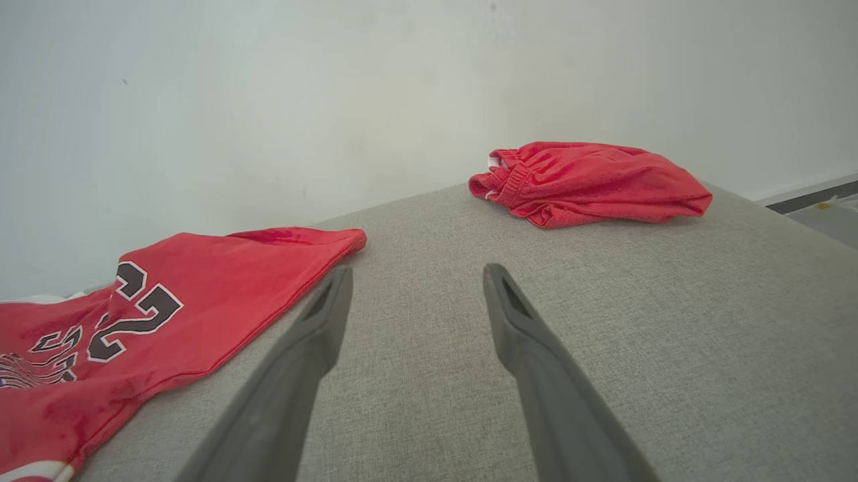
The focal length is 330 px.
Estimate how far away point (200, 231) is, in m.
0.606
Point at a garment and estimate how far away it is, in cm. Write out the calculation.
Location: (564, 183)
Edge pixels: (469, 185), (701, 185)
Span in the image = 701 − 469 = 232 px
True span ≈ 21.6 cm
Depth = focal length × true span / span in the image = 330 × 21.6 / 232 = 30.7 cm
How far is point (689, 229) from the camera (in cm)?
25.9
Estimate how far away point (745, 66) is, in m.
0.545
